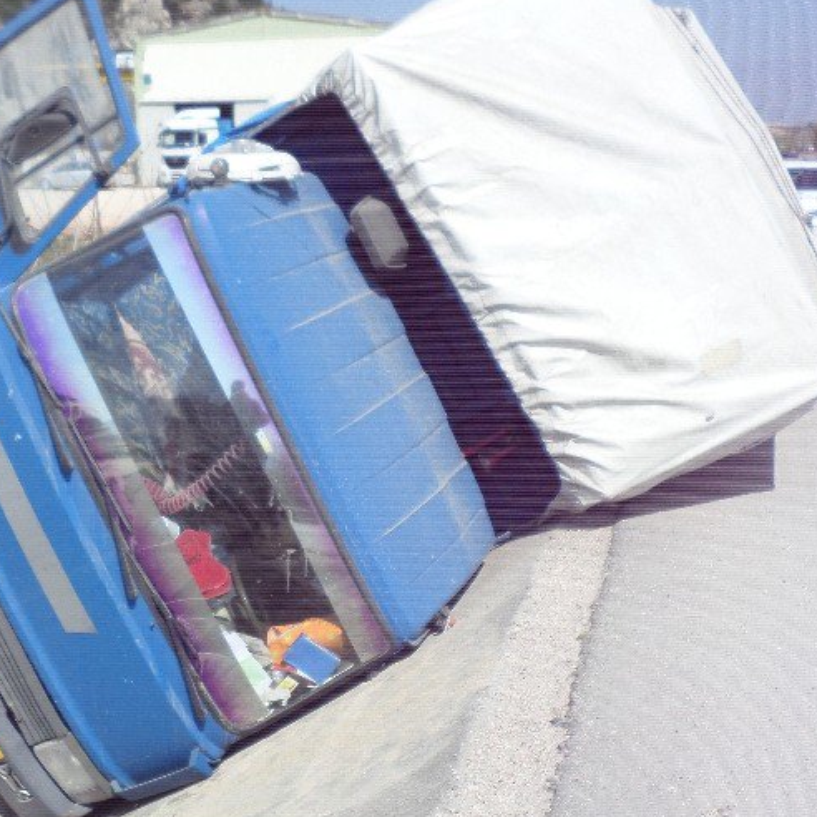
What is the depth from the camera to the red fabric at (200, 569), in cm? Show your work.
Edges: (185, 528), (222, 597)
Actual size across the view ≈ 25.0 cm
Apparent size = sqrt((222 - 185)^2 + (597 - 528)^2) = 78 px
Focal length ≈ 1340 px
Depth = focal length * actual size / apparent size = 1340 * 25.0 / 78 = 429.5 cm
